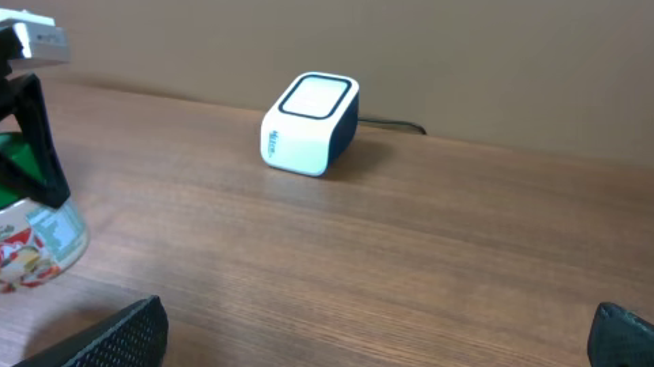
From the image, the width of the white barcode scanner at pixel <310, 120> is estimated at 111 millimetres.
